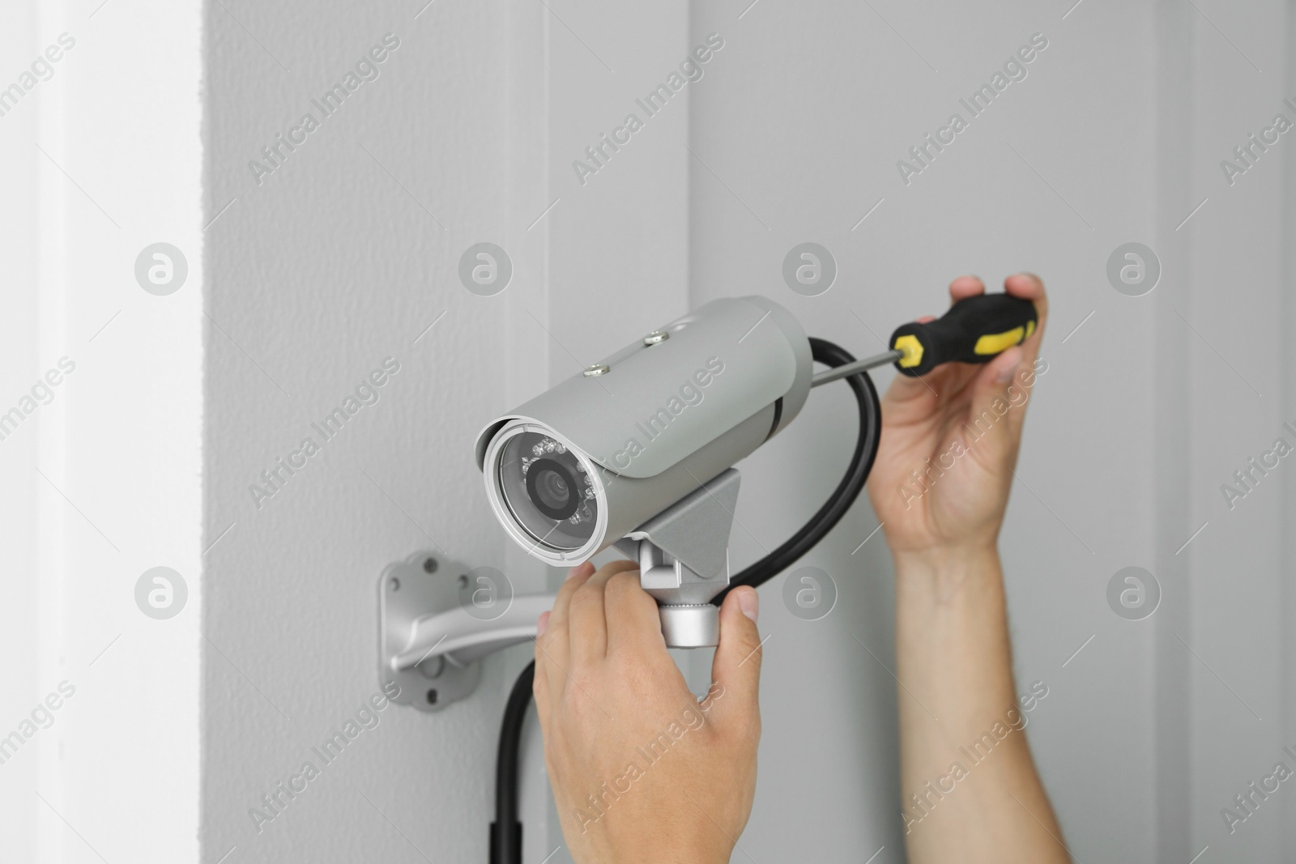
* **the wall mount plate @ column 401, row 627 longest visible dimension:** 8.2 cm
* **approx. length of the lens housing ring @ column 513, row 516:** 7.2 cm
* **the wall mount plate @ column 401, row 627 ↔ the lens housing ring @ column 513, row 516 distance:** 10.4 cm
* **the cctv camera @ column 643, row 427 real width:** 9.8 cm
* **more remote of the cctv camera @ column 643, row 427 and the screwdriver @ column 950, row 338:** The screwdriver
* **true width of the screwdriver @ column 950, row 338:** 2.9 cm
